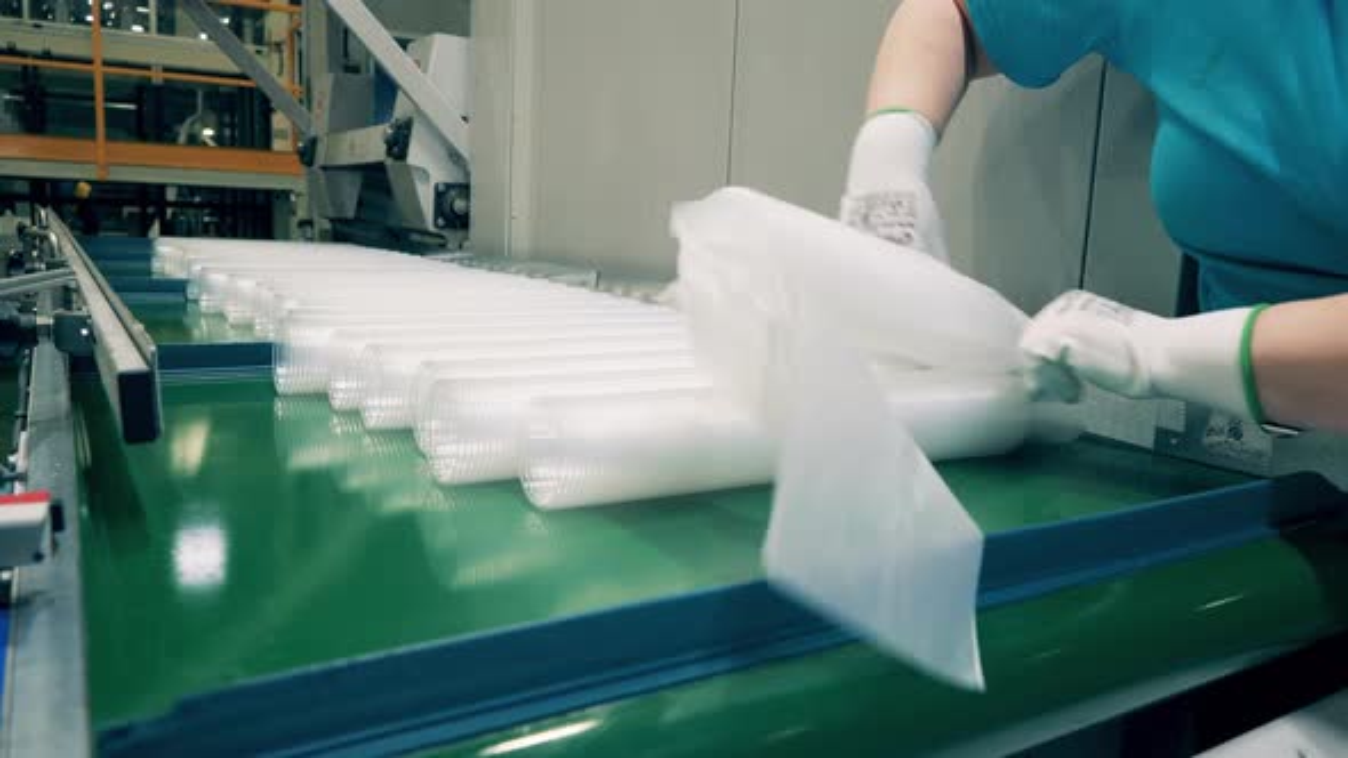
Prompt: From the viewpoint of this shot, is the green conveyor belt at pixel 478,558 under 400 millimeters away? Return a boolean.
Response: false

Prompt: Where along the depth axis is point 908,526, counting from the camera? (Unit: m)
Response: 0.863 meters

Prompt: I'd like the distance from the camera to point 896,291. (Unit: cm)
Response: 119.0 centimeters

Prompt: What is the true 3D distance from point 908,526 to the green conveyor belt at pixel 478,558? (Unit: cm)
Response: 31.0 centimeters

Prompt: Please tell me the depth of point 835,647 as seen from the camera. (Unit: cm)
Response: 89.6 centimeters

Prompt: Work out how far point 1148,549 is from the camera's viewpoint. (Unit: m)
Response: 1.101 meters

